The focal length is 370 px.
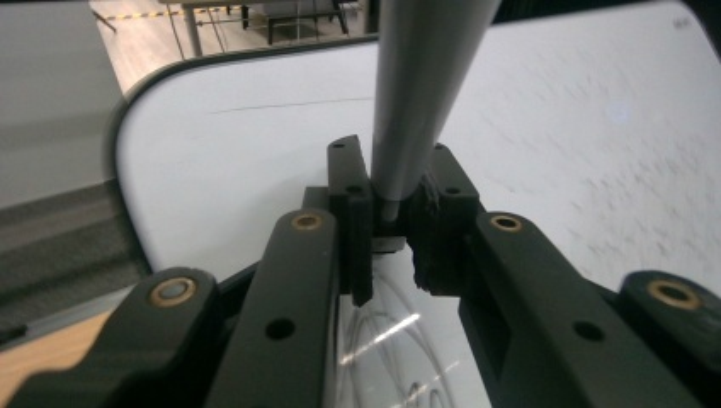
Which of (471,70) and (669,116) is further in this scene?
(669,116)

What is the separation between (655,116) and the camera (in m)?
0.216

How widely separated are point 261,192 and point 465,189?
58mm

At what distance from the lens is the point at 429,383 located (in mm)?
115

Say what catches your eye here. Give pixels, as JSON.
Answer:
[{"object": "grey pen", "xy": [420, 94]}]

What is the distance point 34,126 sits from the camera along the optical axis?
1.097 meters

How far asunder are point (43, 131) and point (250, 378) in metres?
1.451

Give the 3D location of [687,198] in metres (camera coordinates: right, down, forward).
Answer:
(0.186, -0.004, 0.208)

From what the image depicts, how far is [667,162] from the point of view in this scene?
0.209m

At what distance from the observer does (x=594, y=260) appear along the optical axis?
16.1cm

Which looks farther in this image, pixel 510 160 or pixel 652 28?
pixel 652 28

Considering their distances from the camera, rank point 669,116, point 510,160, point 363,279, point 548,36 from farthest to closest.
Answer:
point 669,116, point 548,36, point 510,160, point 363,279

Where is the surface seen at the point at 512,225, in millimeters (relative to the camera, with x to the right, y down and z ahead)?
(33, 5, 80)

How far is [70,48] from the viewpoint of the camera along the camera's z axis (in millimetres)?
1065

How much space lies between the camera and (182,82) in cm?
10.7

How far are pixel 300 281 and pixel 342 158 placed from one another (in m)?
0.047

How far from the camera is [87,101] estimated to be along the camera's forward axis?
1149 mm
